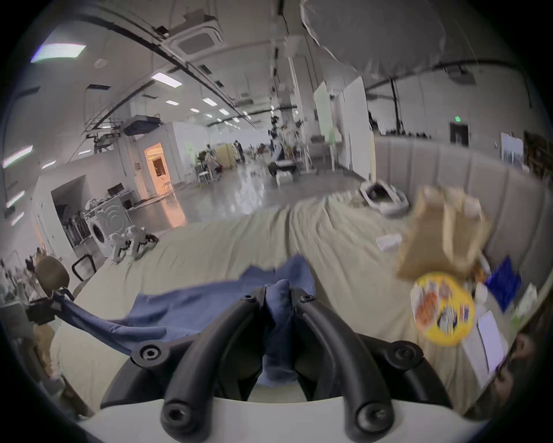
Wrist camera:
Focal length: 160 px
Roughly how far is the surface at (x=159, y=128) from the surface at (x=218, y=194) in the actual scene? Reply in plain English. The 3D distance between the surface at (x=159, y=128) and the surface at (x=218, y=194) comes to 5.27 m.
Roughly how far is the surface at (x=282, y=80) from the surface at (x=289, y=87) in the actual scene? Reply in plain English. The 3D distance between the surface at (x=282, y=80) and the surface at (x=289, y=87) comes to 0.45 m.
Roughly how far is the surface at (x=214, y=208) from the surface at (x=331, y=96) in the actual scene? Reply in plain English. The 3D distance between the surface at (x=214, y=208) and the surface at (x=331, y=96) comes to 3.60 m.
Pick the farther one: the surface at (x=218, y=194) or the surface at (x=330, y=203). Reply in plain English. Of the surface at (x=218, y=194) and the surface at (x=330, y=203), the one with the larger depth is the surface at (x=218, y=194).
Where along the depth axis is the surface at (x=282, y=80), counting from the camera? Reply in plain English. The distance between the lens and the surface at (x=282, y=80) is 5.19 m.
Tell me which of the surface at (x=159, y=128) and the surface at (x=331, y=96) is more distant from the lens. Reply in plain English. Between the surface at (x=159, y=128) and the surface at (x=331, y=96), the object deeper in the scene is the surface at (x=159, y=128).
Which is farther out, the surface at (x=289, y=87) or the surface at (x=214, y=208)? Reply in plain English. Given the surface at (x=289, y=87) and the surface at (x=214, y=208), the farther one from the lens is the surface at (x=289, y=87).
